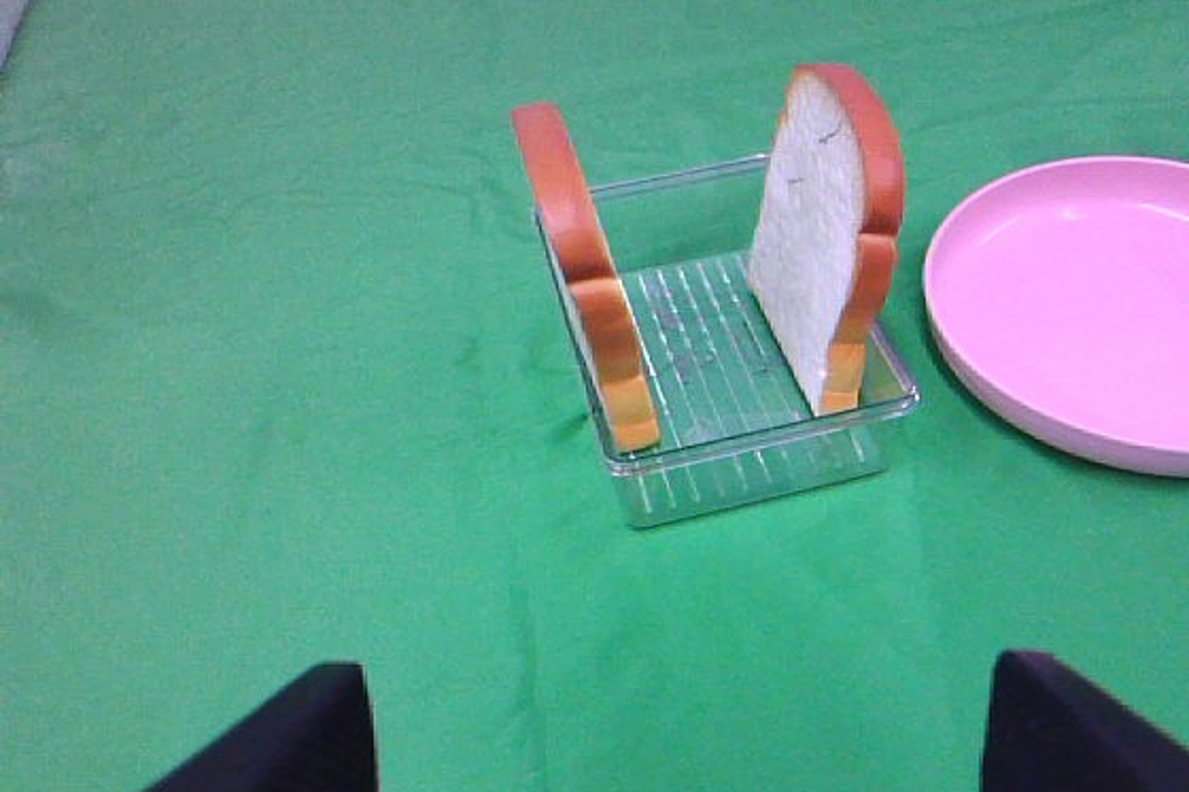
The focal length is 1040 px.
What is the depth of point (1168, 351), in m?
0.501
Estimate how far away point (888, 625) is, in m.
0.413
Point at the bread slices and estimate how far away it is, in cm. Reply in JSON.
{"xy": [833, 226], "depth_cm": 42.7}
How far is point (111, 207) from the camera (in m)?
0.624
